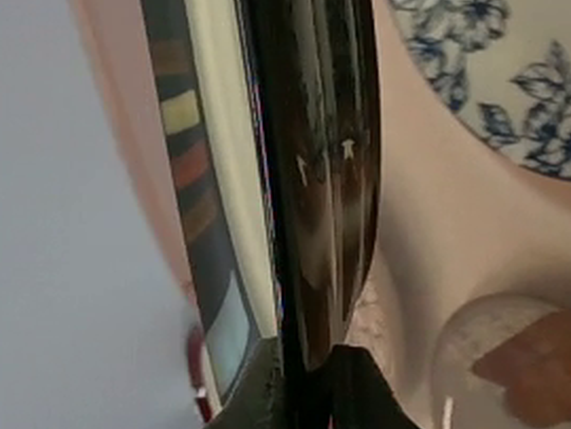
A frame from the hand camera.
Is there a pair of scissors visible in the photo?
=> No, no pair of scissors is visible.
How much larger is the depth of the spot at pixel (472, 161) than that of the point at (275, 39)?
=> Roughly 30.5 cm farther from the camera.
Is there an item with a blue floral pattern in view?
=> Yes, there is.
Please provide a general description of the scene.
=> A dark, glossy object extends through the middle of the view, beside a pale edge and a dark strip with coloured bands. To the right, a white item with blue flowers and a round item with a reddish-brown patch rest on a peach-coloured surface. A plain greyish area fills the left side.
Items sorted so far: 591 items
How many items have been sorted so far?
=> 591 items
